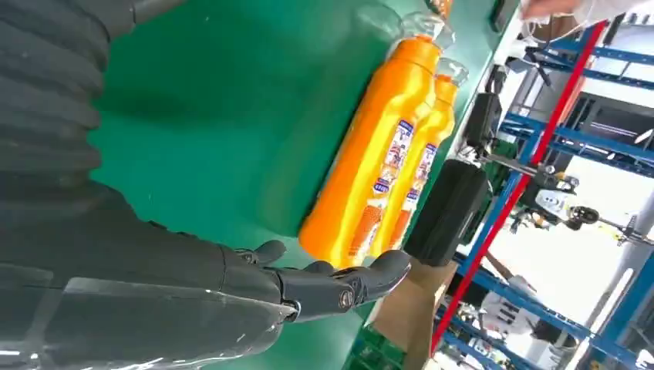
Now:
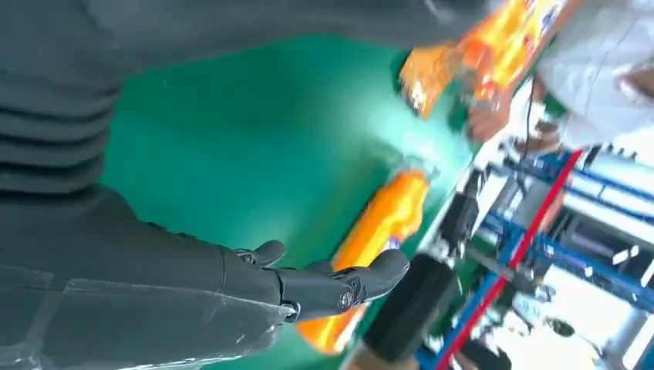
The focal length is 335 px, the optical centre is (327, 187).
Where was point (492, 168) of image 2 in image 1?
[512, 61]
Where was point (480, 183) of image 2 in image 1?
[501, 81]
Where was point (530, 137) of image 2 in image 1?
[552, 22]
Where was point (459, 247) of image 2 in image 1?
[485, 148]
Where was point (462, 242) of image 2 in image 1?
[488, 144]
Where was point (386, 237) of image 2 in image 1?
[422, 146]
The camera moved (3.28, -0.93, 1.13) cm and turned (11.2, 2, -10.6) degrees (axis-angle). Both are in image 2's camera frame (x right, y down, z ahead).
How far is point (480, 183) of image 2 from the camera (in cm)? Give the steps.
Match in image 1: (501, 81)
Lens distortion: small
Without the rotation = (501, 81) rotated by (-11.2, -2, 10.6) degrees = (491, 181)
Shift in x = 491 − 480 = 11 px
Pixels from centre = 491 − 327 = 164 px
Depth = (focal length × move right − pixels from centre × move ahead) / shift = (335 × 3.28 − 164 × 1.13) / 11 = (1098.8 − 185.32) / 11 = 913.48 / 11 = 83.0 cm
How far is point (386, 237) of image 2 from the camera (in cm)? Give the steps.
Match in image 1: (422, 146)
Lens distortion: small
Without the rotation = (422, 146) rotated by (-11.2, -2, 10.6) degrees = (409, 228)
Shift in x = 409 − 386 = 23 px
Pixels from centre = 409 − 327 = 82 px
Depth = (focal length × move right − pixels from centre × move ahead) / shift = (335 × 3.28 − 82 × 1.13) / 23 = (1098.8 − 92.66) / 23 = 1006.14 / 23 = 43.7 cm
